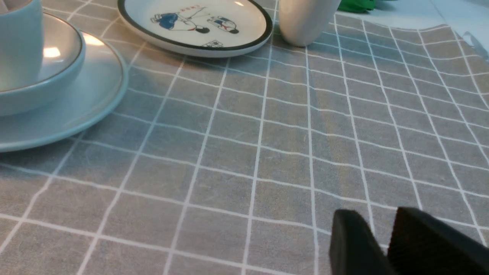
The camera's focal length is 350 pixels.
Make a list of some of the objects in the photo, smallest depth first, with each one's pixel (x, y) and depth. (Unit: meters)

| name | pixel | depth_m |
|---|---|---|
| white cup | [21, 27] | 0.241 |
| light blue bowl | [64, 47] | 0.293 |
| white plate | [101, 84] | 0.307 |
| white cup | [301, 22] | 0.438 |
| white plate | [213, 28] | 0.449 |

